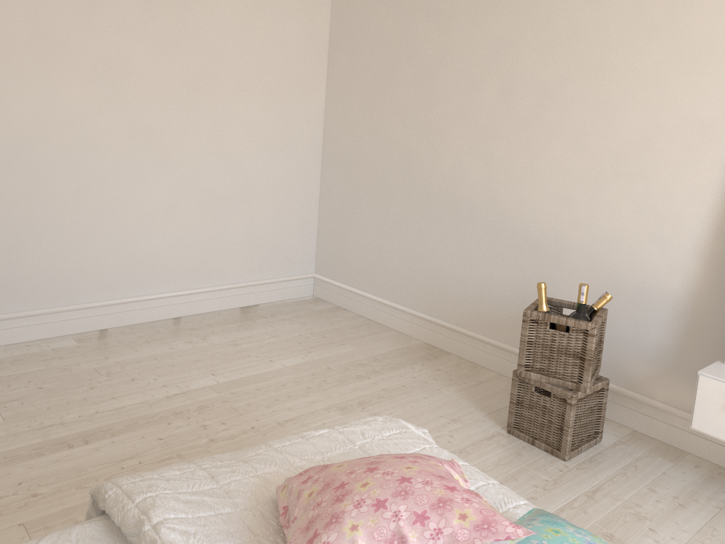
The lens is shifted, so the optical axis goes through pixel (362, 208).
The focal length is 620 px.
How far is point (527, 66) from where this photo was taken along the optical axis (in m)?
3.01

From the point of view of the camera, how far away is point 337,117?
410cm

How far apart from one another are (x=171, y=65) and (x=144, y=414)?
1887mm

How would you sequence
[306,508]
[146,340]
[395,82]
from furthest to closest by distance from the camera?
1. [395,82]
2. [146,340]
3. [306,508]

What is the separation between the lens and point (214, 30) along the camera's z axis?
3.59 m

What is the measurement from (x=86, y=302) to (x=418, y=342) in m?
1.83

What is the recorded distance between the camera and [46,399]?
8.40ft

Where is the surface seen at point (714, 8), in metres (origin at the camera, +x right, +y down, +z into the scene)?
(1.34, -0.76, 2.38)

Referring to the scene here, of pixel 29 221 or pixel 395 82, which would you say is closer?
pixel 29 221

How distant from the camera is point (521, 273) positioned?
121 inches

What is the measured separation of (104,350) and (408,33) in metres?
2.36

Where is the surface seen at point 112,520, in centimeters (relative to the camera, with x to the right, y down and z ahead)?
(-44, 55, 111)

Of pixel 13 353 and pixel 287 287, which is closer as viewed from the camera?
pixel 13 353

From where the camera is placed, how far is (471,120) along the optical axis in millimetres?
3268

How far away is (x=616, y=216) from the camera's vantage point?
8.86 ft

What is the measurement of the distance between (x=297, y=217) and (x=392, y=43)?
4.26ft

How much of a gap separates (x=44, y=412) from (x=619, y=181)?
8.32ft

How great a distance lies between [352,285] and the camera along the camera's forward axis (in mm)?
4044

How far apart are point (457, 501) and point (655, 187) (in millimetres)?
2039

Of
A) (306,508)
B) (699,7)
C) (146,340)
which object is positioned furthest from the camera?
(146,340)

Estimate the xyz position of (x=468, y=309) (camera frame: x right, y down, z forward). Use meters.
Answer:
(0.56, 0.53, 3.33)

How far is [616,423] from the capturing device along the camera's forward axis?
2.71 metres

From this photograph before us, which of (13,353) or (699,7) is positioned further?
(13,353)
